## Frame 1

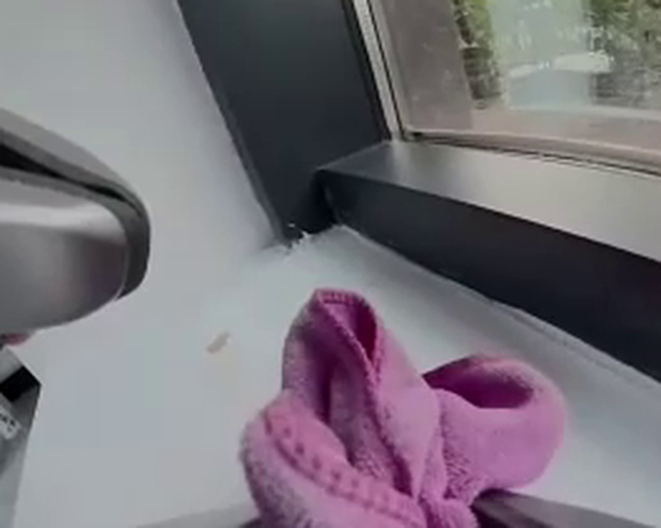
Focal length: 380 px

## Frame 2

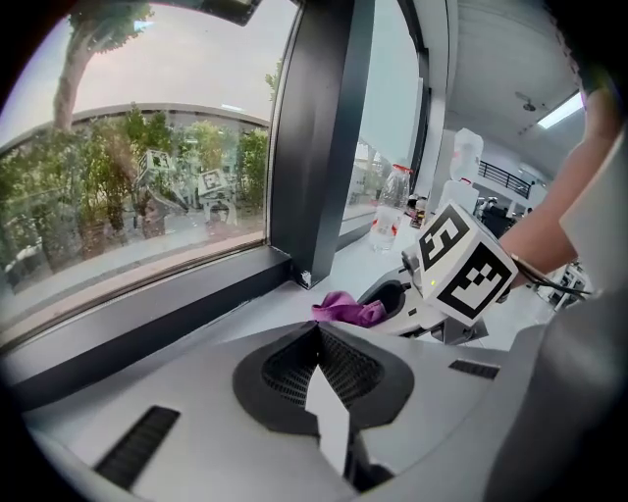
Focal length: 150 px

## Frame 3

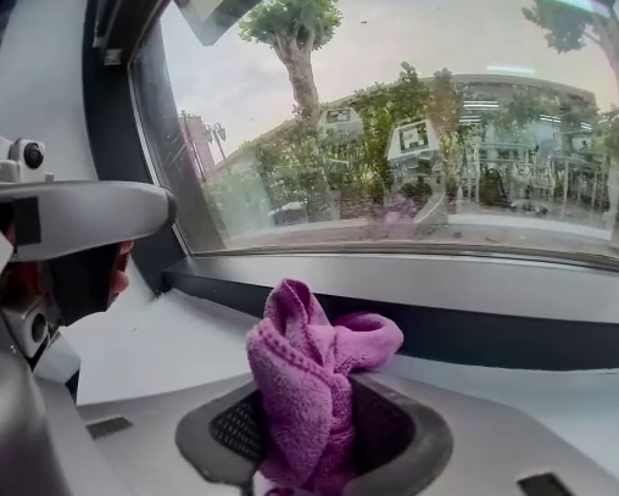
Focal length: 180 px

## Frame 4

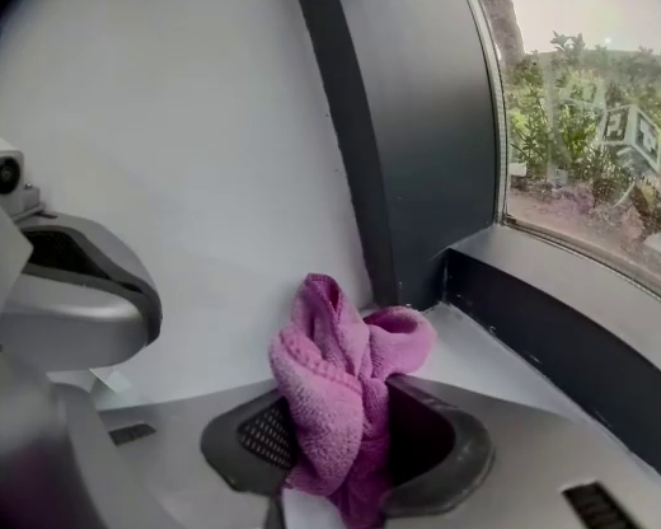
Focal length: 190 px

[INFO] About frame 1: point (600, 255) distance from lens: 10 cm
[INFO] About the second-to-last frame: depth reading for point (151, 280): 35 cm
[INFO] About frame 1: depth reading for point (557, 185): 14 cm
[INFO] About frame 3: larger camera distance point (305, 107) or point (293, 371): point (305, 107)
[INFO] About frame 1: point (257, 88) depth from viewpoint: 26 cm
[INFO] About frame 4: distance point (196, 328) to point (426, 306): 18 cm
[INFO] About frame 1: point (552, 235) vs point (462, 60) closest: point (552, 235)
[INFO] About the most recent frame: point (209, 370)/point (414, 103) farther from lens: point (209, 370)
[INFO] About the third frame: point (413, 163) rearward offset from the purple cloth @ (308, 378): 8 cm
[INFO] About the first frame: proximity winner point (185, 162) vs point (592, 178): point (592, 178)
